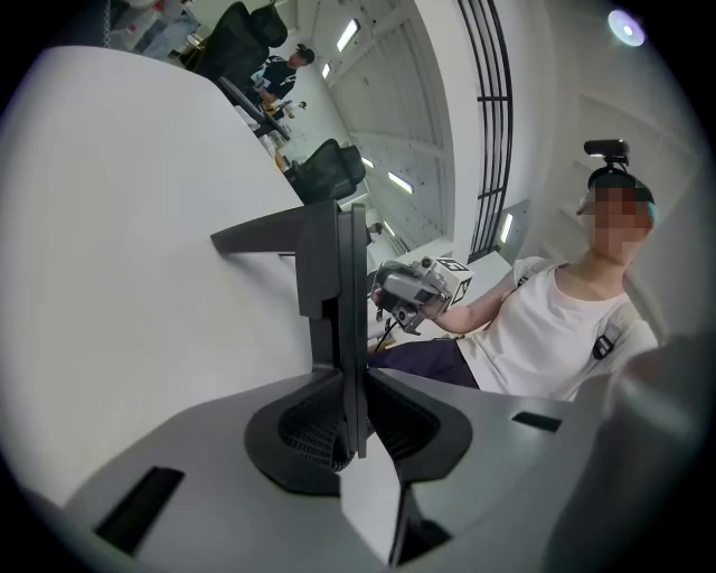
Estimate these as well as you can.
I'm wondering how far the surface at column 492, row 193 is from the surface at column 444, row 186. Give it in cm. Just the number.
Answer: 84.9
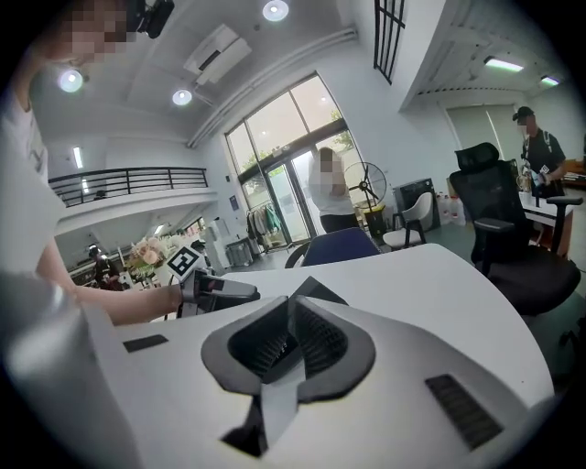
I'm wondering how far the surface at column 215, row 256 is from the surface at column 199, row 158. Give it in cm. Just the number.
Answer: 375.1
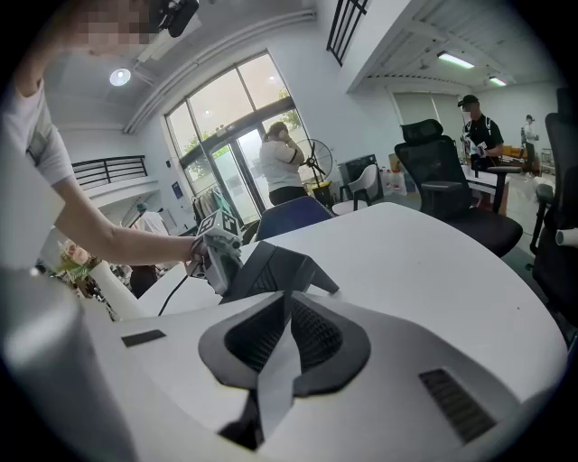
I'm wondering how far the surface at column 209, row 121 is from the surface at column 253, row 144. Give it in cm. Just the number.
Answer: 150.1
